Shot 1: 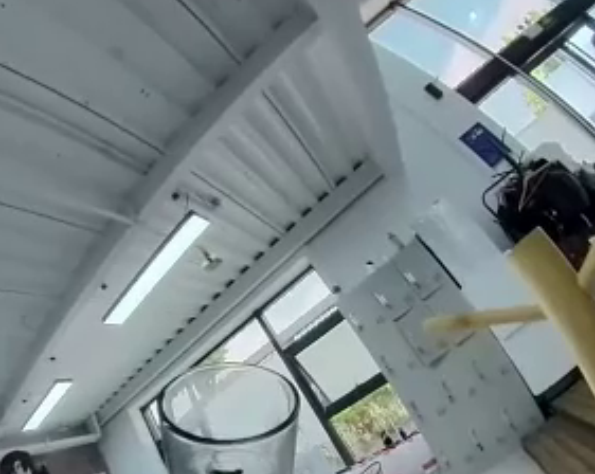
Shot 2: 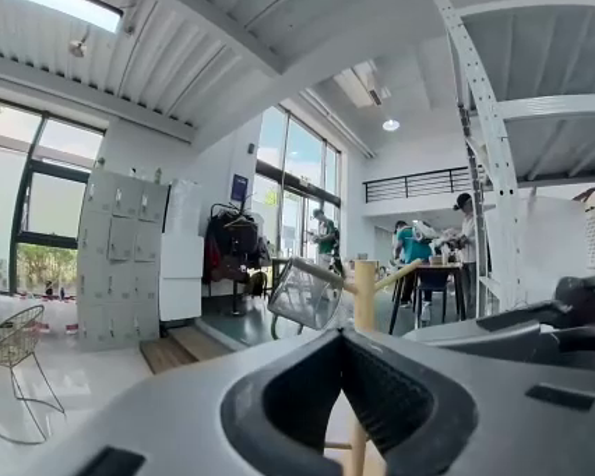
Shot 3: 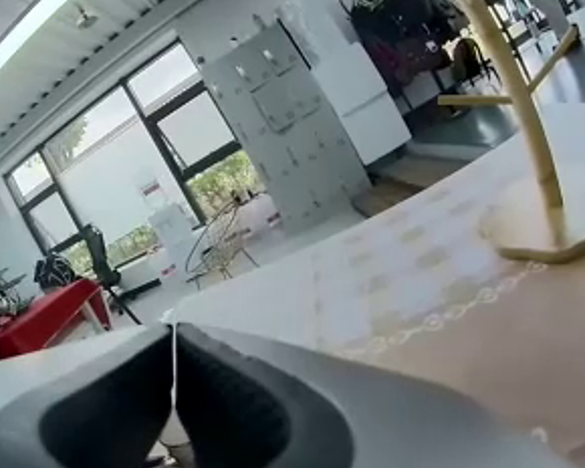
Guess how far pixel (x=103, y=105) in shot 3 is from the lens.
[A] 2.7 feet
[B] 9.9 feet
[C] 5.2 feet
[B]

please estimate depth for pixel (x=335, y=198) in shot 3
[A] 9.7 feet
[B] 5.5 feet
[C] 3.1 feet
[A]

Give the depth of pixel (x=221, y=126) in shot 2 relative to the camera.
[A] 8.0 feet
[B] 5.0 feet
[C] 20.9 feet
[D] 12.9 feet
[A]

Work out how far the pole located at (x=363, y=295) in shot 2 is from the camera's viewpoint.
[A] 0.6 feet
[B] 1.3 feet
[A]

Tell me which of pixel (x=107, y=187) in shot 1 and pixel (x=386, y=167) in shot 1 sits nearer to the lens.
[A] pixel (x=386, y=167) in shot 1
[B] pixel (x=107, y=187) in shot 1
[B]

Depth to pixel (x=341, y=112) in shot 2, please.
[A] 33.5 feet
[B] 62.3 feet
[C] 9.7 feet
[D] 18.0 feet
[D]

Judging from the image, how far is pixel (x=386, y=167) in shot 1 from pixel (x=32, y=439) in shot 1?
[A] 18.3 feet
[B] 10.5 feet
[A]

